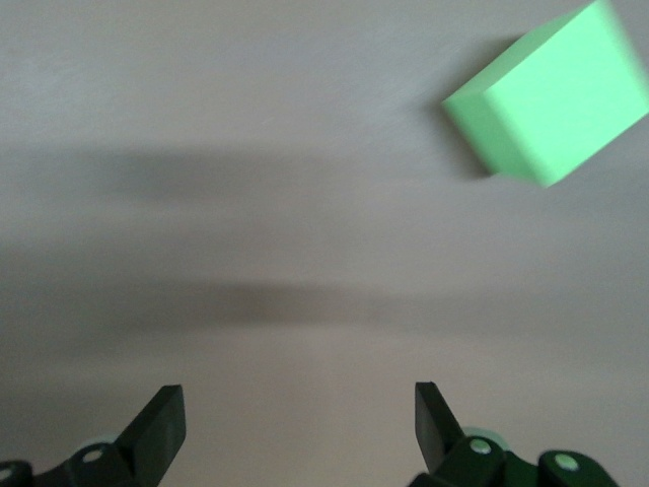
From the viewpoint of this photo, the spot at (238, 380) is 28 cm away.
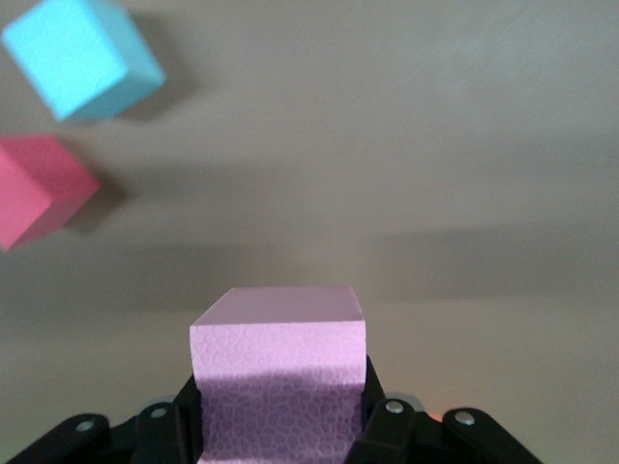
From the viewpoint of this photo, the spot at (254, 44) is 28 cm away.
